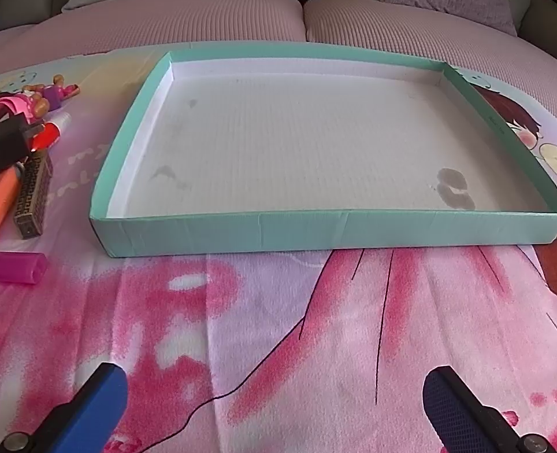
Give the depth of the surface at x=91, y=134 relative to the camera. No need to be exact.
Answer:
27 centimetres.
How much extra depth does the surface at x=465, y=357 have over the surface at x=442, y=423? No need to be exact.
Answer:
6 centimetres.
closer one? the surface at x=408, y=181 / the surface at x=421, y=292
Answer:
The surface at x=421, y=292.
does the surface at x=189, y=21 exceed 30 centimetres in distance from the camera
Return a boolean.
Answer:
True
